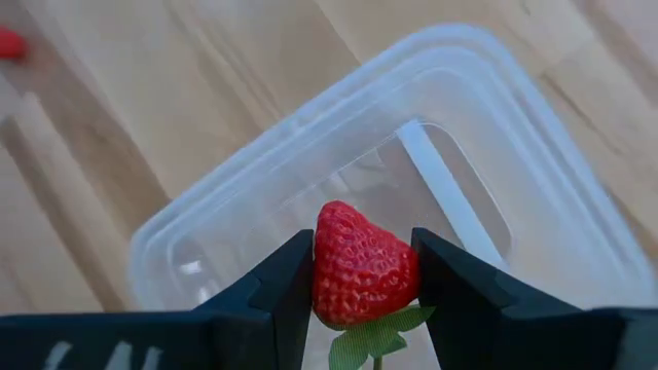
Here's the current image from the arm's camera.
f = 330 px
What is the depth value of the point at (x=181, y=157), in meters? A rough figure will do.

approximately 0.18 meters

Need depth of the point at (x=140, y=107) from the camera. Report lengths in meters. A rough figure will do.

approximately 0.19 meters

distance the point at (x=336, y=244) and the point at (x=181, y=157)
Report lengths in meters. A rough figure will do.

approximately 0.13 meters

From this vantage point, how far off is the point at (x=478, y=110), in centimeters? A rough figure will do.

approximately 15 centimeters

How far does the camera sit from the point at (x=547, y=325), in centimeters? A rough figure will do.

approximately 5 centimeters

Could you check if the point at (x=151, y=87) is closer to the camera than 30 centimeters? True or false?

true

